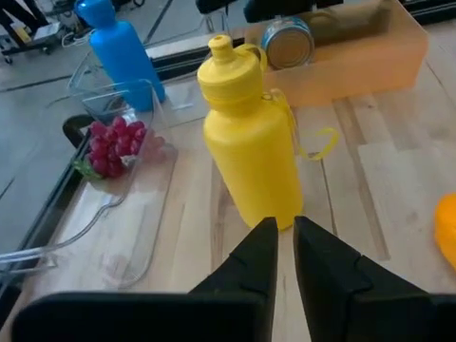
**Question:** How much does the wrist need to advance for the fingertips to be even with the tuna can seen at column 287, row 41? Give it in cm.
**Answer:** 43.1 cm

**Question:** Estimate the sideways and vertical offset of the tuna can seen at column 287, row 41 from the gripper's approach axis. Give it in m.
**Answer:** 0.036 m right / 0.087 m up

